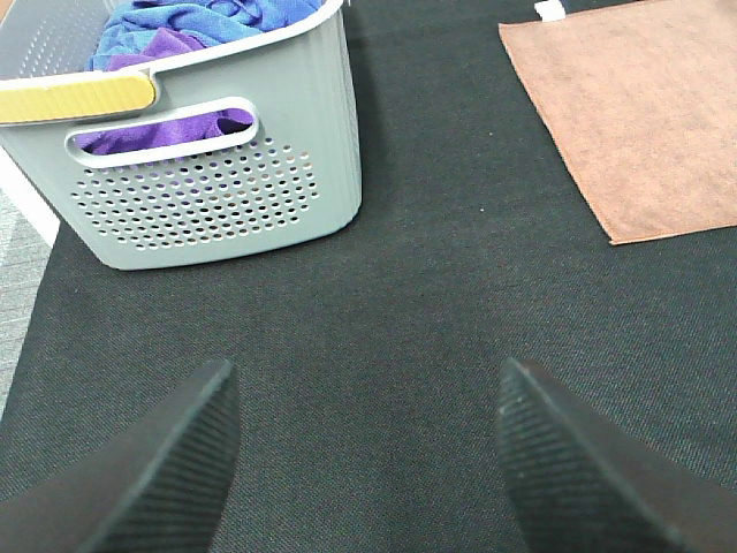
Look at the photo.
Q1. What advance is still needed to bring the fingertips level with the yellow strip?
[A] 110 millimeters
[B] 357 millimeters
[C] 241 millimeters
[D] 162 millimeters
A1. C

Q2. Give the lateral move that would center the gripper on the yellow strip.
[A] left 164 millimeters
[B] right 164 millimeters
A2. A

